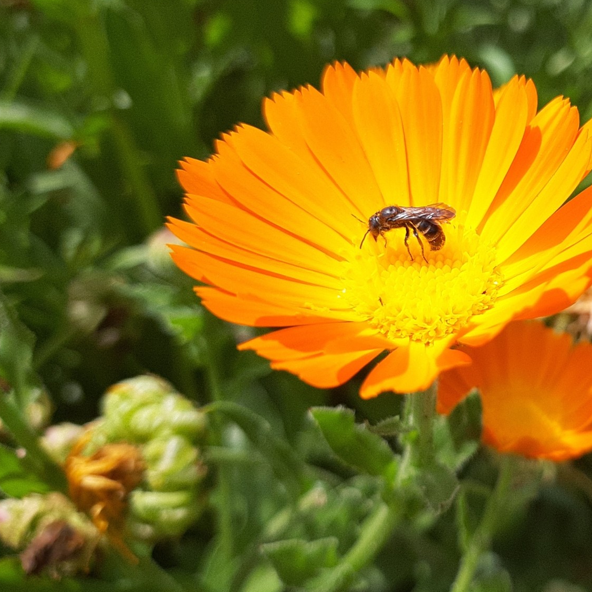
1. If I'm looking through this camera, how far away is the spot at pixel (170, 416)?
11.1 centimeters.
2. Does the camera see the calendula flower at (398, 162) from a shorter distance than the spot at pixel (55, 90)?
Yes.
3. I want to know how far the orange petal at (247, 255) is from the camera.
10.3 centimeters.
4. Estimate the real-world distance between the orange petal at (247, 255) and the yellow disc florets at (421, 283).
2.0 centimeters.
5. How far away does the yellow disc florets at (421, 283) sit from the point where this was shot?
11.4 centimeters.
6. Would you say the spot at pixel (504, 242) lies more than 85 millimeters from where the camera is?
Yes.
